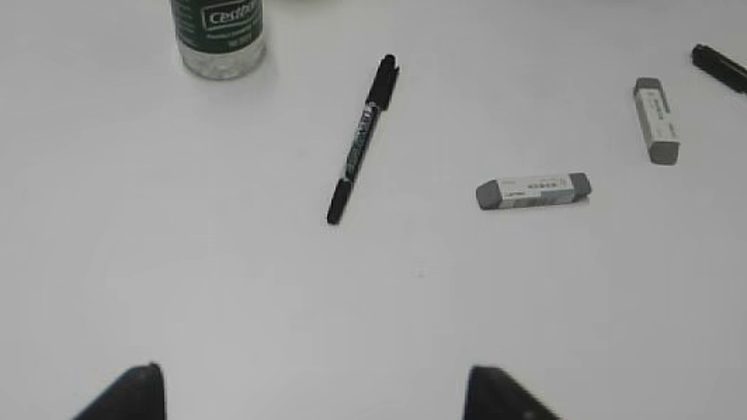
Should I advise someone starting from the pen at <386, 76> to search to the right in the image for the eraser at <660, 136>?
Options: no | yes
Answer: yes
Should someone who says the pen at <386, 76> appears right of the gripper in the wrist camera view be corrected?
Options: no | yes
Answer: no
